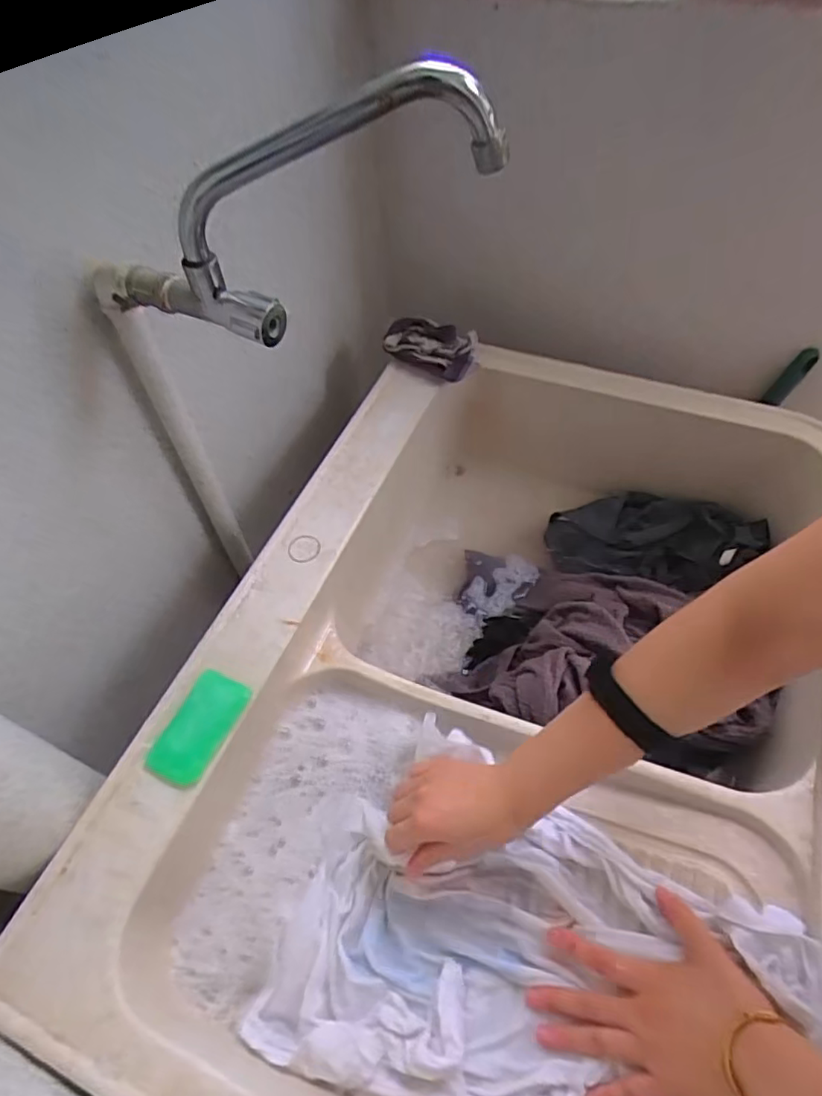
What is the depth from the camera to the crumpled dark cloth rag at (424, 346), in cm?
79.1
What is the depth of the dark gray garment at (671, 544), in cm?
81.3
